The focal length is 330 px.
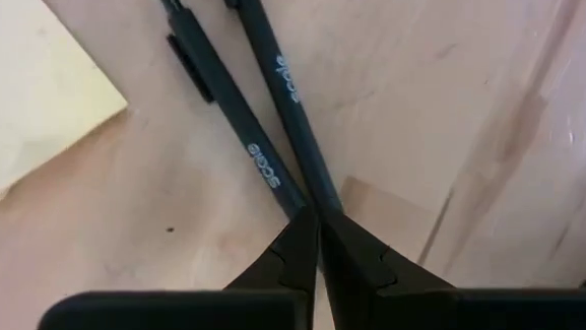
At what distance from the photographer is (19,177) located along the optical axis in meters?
0.117

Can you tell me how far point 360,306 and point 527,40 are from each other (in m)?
0.137

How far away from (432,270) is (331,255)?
0.257ft

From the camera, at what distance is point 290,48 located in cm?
13.1

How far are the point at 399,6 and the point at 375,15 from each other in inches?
0.42

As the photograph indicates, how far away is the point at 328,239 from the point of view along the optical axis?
3.49 inches

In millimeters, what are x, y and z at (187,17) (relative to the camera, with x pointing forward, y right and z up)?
(121, -39, 54)

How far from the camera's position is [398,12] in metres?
0.133

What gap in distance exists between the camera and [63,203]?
5.07 inches

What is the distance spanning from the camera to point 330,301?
0.301ft

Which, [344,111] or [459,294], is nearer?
[459,294]

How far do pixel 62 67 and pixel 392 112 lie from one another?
128 millimetres

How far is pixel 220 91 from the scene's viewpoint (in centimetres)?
12.3

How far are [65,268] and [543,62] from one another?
214 mm

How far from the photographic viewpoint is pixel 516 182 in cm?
14.2

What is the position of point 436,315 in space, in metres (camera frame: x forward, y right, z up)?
(0.039, 0.017, -0.018)

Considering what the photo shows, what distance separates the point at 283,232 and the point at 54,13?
12.1cm

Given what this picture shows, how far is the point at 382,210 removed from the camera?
0.139m

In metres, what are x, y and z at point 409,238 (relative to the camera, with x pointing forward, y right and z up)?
(0.140, 0.050, -0.031)

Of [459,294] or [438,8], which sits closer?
[459,294]
